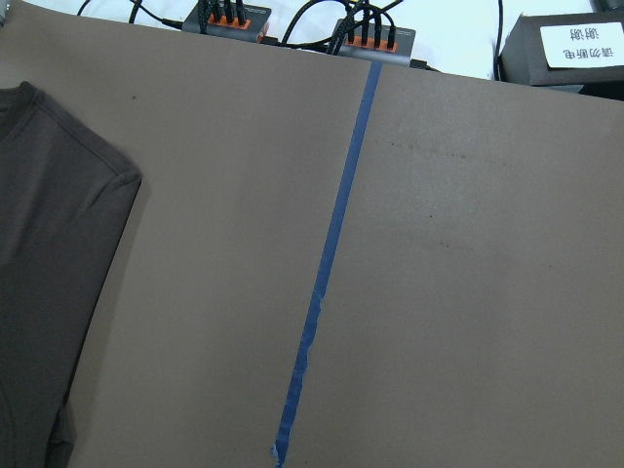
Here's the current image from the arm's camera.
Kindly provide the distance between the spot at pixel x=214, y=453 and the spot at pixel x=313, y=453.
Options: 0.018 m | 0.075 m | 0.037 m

0.075 m

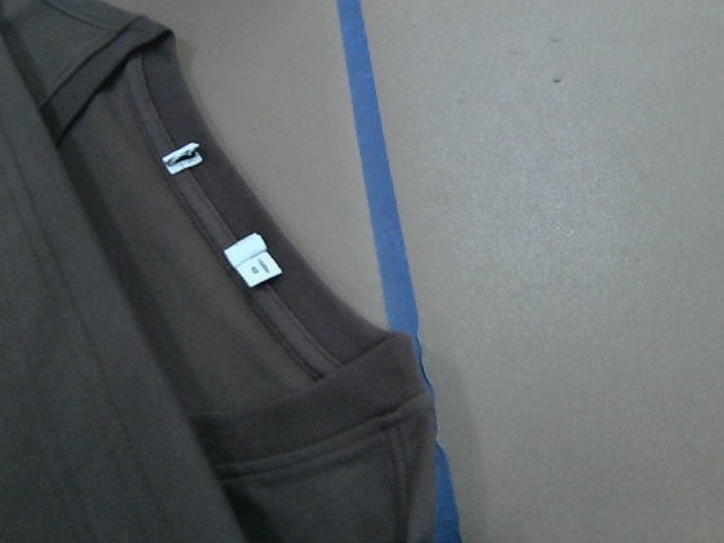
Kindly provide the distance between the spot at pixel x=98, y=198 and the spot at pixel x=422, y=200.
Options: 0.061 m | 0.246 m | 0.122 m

0.122 m

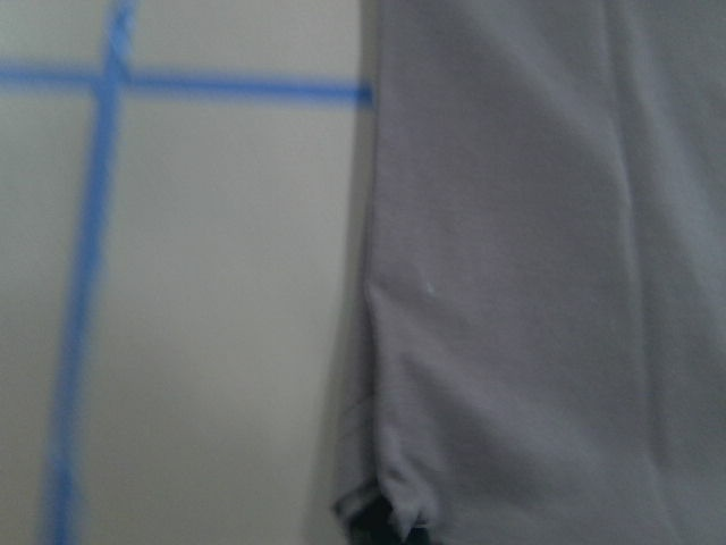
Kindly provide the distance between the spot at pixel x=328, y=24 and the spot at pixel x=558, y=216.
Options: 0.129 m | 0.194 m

0.129 m

